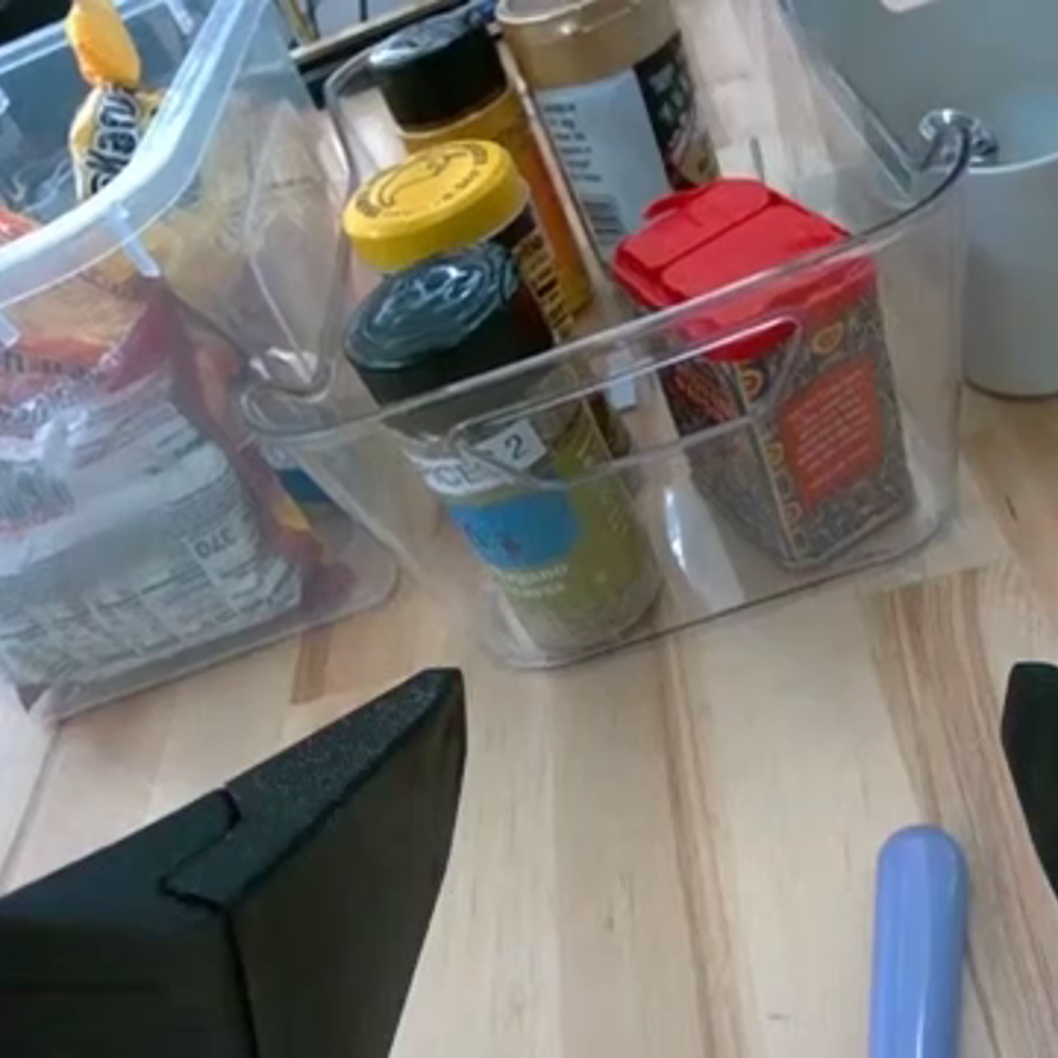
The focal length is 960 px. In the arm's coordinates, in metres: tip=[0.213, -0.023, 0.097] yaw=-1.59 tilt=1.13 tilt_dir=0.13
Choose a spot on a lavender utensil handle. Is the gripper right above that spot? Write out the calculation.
Lavender utensil handle: at (921, 912)
Where the gripper would land: (869, 1001)
Offset right in the image ≈ 0.013 m
Offset up in the image ≈ 0.015 m
Image right, in the arm's axes = (cos(yaw), sin(yaw)) = (cos(-1.59), sin(-1.59)) = (-0.019, -1.000)
Image up, in the arm's axes = (-sin(yaw), cos(yaw)) = (1.000, -0.019)
Move = offset right × image right + offset up × image up = 0.013 × (-0.019, -1.000) + 0.015 × (1.000, -0.019) = (0.015, -0.013) m
Goal = tip + move = (0.213, -0.023) + (0.015, -0.013) = (0.228, -0.036) m
Length of the move = √(0.015² + (-0.013)²) = 0.01985 m
Lined up (within 0.02 m)? 0.01985 < 0.02, so yes
